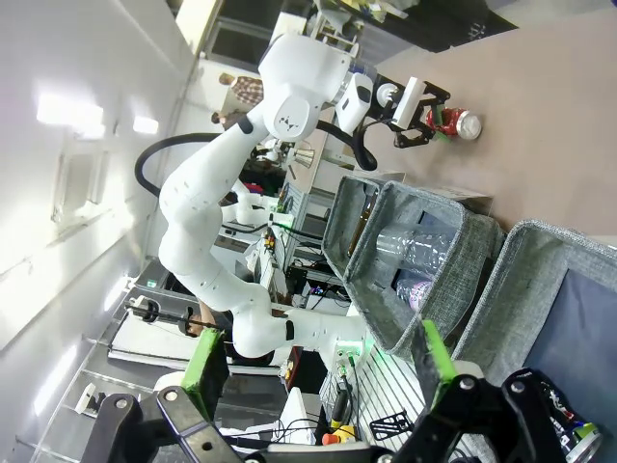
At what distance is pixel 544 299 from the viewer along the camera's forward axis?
0.328 metres

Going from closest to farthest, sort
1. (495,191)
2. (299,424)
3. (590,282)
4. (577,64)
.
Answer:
(590,282) → (577,64) → (495,191) → (299,424)

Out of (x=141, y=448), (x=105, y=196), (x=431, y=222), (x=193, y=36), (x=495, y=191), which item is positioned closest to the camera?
(x=141, y=448)

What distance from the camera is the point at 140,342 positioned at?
135.03 inches

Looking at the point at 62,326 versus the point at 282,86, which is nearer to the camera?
the point at 282,86

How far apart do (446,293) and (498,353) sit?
0.333ft

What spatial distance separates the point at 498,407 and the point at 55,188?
10.036ft

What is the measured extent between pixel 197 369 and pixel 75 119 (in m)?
3.125

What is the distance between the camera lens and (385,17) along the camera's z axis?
1.104 m

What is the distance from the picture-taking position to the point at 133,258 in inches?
181.43

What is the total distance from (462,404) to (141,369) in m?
3.903

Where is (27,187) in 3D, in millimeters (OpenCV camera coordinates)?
(-1985, -360, 1873)

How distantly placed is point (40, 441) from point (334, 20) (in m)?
3.708

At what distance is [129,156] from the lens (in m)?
3.759

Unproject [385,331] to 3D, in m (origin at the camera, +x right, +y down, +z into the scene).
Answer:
(0.116, 0.142, 0.515)

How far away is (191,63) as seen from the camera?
4636 mm

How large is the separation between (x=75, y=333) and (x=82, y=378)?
477mm

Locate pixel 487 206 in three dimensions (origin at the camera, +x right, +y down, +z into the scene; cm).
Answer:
(26.5, -4.7, 47.4)

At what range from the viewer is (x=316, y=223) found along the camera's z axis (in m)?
2.492

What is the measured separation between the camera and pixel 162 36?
3.680 metres

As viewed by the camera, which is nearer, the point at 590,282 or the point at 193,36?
the point at 590,282

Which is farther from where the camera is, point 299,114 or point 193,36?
point 193,36

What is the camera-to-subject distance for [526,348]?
0.336m
